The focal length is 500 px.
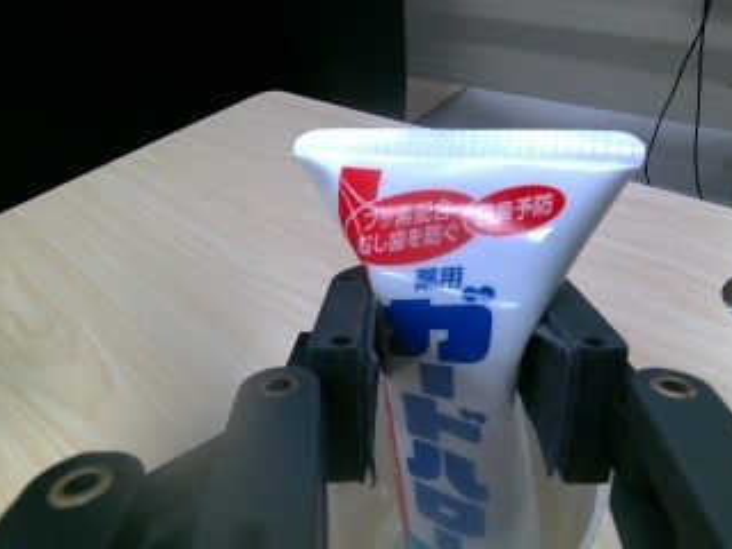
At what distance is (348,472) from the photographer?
79mm

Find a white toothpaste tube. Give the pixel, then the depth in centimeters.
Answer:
(467, 264), 8.1 centimeters

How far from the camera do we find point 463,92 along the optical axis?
6.368 ft

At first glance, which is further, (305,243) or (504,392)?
(305,243)

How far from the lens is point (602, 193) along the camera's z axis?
7.4 cm

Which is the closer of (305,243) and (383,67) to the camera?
(305,243)

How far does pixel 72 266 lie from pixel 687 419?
0.423 m

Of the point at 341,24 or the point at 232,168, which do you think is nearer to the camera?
the point at 232,168

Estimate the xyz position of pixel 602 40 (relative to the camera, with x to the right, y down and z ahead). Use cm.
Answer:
(59.1, -58.6, 119.3)

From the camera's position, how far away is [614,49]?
3.905 feet

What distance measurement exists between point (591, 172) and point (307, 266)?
28.2 centimetres

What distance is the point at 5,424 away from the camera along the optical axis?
0.929 feet

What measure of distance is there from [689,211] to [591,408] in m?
0.321

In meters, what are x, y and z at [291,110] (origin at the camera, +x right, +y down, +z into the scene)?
(-0.081, -0.181, 0.557)

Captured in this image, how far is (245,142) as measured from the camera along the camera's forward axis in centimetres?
51.2

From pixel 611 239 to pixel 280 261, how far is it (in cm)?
22.5

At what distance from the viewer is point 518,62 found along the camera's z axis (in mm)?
1374

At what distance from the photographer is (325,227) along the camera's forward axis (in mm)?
376
